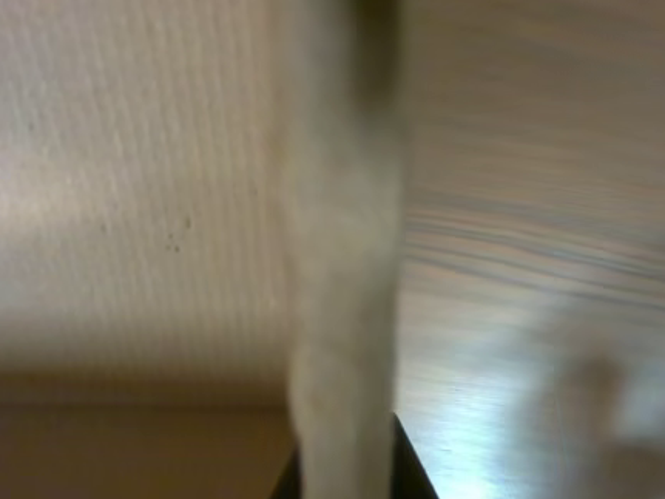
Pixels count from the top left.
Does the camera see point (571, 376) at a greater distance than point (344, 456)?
Yes

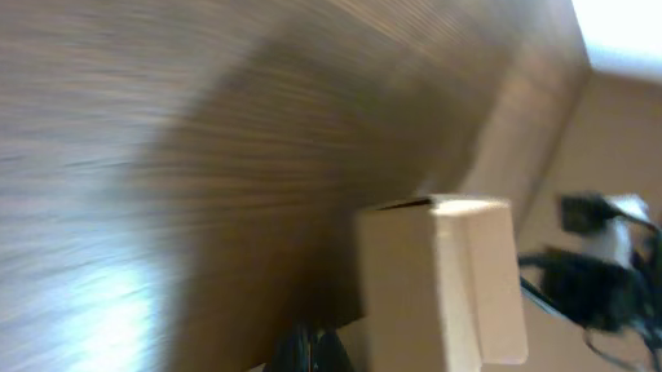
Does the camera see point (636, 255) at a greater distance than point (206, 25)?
Yes

